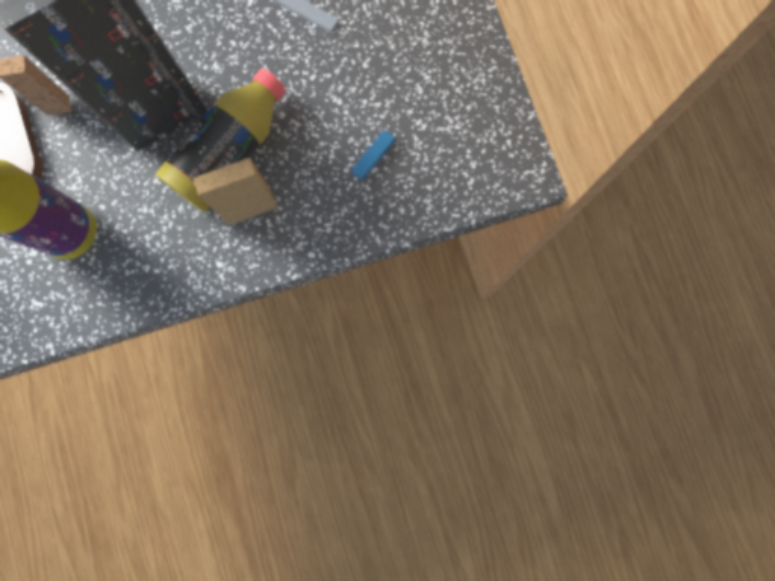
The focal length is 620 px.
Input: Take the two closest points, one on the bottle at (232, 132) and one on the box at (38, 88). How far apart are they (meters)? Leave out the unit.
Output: 0.13
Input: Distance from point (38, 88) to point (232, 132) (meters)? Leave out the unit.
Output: 0.18
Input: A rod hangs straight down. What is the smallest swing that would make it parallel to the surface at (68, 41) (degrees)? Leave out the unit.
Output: 0
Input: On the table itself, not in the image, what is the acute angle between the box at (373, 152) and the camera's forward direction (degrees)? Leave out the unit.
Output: 42
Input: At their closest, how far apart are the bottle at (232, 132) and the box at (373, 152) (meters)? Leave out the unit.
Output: 0.08
